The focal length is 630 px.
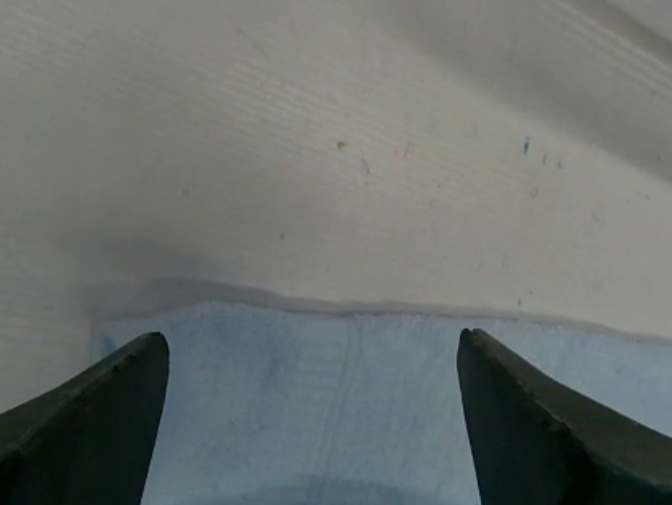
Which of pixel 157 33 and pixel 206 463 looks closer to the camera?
pixel 157 33

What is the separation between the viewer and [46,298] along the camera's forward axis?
0.197 meters

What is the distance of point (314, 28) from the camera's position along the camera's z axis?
208mm

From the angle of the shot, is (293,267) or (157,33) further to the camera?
(293,267)

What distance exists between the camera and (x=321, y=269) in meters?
0.226

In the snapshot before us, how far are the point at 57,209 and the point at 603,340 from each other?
0.732ft

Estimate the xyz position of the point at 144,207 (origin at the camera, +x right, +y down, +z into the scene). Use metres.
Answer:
(-0.061, -0.014, 0.202)

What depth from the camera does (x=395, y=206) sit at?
231 mm

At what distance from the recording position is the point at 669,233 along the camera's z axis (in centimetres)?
27.8

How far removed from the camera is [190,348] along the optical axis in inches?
8.32

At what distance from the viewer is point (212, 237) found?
0.211 metres

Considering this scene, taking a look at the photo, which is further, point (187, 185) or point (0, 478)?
point (187, 185)

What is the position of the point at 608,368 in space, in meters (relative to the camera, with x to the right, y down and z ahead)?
(0.120, 0.051, 0.275)

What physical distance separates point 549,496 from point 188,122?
0.513 feet

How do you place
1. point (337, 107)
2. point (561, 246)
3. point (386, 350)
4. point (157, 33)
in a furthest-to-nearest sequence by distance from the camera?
point (561, 246)
point (386, 350)
point (337, 107)
point (157, 33)

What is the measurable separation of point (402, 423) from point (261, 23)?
0.154m

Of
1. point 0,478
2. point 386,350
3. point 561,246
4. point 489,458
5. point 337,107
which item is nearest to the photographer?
point 0,478

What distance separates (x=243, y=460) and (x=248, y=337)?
0.047 m

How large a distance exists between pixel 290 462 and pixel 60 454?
15.3 centimetres

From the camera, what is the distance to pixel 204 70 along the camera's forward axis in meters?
0.199

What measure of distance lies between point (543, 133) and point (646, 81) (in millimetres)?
55

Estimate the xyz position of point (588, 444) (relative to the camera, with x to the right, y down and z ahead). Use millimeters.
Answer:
(33, 25, 81)

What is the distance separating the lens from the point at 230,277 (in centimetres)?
21.6
